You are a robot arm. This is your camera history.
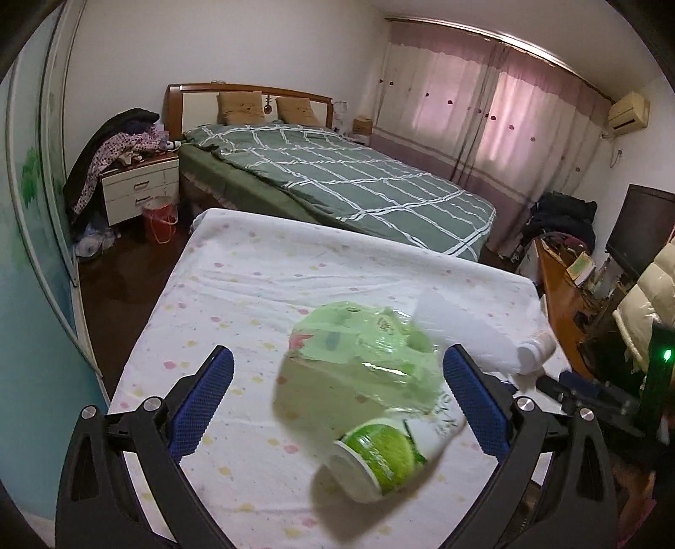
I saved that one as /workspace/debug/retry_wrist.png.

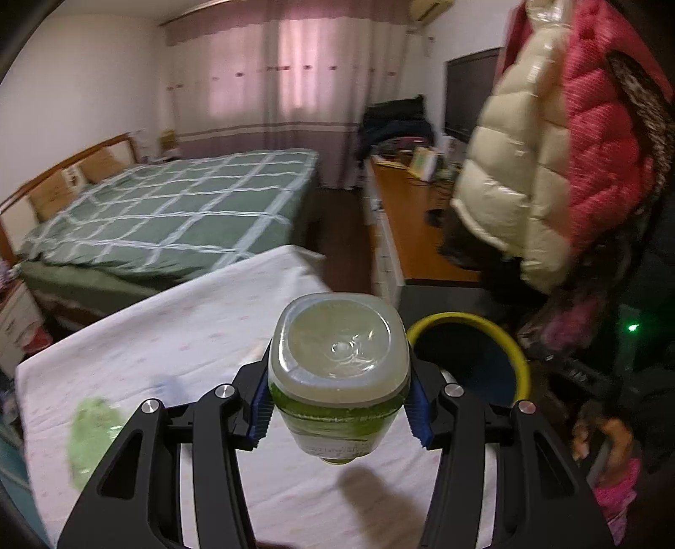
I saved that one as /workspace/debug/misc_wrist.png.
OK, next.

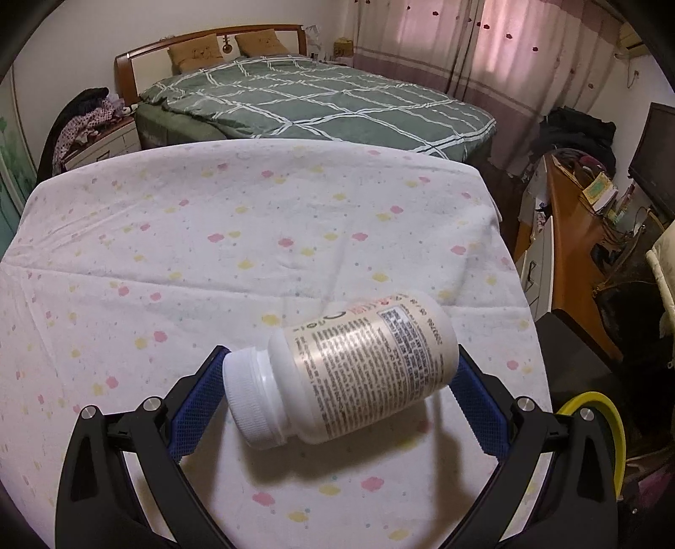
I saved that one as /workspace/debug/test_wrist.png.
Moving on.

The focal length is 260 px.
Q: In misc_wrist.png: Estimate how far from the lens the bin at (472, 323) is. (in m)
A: Approximately 0.439 m
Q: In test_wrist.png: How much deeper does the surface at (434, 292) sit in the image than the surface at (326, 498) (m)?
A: Approximately 0.068 m
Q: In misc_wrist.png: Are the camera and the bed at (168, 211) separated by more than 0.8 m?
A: Yes
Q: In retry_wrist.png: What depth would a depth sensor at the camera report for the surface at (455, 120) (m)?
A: Approximately 2.439 m
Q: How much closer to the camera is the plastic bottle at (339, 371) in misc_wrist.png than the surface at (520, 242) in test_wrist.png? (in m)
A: 1.022 m
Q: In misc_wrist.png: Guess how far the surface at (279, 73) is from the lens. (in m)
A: Approximately 2.171 m
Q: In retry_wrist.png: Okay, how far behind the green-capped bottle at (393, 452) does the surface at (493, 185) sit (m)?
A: Approximately 2.325 m
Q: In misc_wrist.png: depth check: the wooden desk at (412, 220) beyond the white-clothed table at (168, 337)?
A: Yes
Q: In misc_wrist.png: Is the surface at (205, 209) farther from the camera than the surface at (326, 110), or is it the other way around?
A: The surface at (326, 110)
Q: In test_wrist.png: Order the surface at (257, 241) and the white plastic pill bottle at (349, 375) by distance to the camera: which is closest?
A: The white plastic pill bottle at (349, 375)
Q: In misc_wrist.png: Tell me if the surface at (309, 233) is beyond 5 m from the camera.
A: No
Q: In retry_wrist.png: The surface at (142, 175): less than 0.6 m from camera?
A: No
